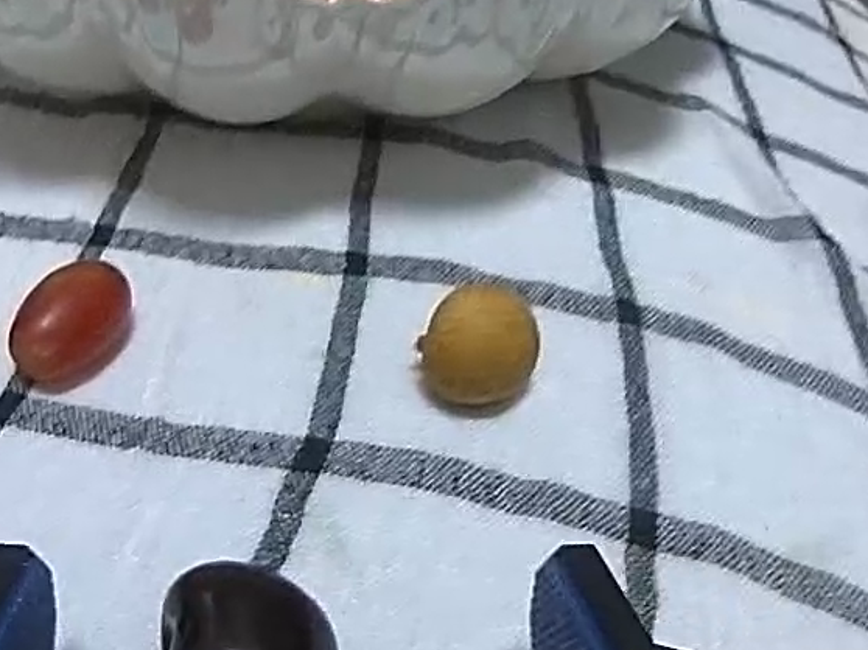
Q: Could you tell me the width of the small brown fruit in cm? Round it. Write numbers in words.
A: Two centimetres
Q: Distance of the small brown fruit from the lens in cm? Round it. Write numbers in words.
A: Seventeen centimetres
